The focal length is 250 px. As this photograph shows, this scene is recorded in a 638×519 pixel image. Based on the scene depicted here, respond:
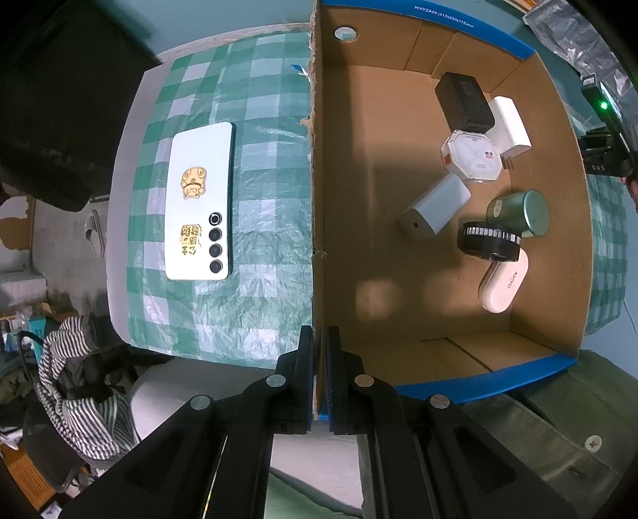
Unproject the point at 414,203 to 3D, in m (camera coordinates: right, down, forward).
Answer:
(0.079, -0.053, 0.182)

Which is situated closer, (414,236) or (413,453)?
(413,453)

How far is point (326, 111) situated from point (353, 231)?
0.410ft

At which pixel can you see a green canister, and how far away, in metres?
[521,210], 0.150 metres

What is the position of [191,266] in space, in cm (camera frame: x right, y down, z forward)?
(-12.3, -0.2, 21.7)

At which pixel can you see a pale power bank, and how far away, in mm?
(436, 209), 163 mm

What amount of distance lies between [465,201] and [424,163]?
0.068 m

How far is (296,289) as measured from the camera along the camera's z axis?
0.722 ft

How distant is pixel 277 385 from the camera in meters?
0.076

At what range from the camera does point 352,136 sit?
207mm

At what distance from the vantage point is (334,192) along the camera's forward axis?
0.692 feet

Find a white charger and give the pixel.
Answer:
(511, 124)

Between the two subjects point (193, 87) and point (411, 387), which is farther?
point (193, 87)

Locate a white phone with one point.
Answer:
[199, 202]

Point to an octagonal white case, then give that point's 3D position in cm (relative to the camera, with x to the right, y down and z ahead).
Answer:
(472, 156), at (15.1, -10.9, 18.4)

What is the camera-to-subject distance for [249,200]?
0.708ft

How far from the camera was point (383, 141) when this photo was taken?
207mm

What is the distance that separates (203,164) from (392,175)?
0.185 meters

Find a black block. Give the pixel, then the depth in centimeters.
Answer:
[463,101], 16.1 centimeters

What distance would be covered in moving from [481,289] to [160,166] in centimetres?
36.6

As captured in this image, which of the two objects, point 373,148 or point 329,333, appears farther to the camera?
point 373,148

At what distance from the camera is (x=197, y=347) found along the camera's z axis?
0.227 m

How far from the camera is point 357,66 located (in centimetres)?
20.1
